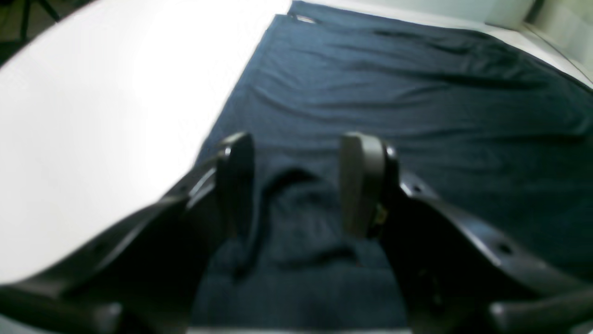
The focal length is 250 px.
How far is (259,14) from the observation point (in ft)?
1.543

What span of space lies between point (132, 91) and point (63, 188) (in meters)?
0.126

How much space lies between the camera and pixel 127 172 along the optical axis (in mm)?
184

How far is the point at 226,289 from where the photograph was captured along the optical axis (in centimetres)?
13.7

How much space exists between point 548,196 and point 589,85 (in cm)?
40.5

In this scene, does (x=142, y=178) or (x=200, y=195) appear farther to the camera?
(x=142, y=178)

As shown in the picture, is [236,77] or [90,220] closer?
[90,220]

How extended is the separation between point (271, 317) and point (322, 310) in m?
0.028

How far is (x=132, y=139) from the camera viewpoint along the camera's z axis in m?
0.207

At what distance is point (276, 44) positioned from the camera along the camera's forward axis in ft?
1.253

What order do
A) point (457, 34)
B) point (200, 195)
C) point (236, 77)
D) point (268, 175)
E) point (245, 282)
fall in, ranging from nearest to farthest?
point (200, 195)
point (245, 282)
point (268, 175)
point (236, 77)
point (457, 34)

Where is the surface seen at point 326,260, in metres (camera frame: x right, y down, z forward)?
(0.016, 0.056, 0.155)

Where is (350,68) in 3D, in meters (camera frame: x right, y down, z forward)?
(0.070, -0.143, 0.356)

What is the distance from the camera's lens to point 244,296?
0.445ft

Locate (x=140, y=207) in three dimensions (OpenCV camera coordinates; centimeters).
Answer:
(-10.6, 2.5, 16.6)

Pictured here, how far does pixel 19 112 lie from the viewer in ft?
0.694

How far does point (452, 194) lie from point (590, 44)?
0.710 metres

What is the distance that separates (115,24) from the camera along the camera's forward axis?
1.174ft

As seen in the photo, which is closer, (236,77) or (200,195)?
(200,195)

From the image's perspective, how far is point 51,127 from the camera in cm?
20.5

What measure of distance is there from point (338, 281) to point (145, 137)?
0.624ft

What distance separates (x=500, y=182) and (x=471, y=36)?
45.2cm

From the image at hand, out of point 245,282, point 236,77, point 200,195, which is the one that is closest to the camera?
point 200,195
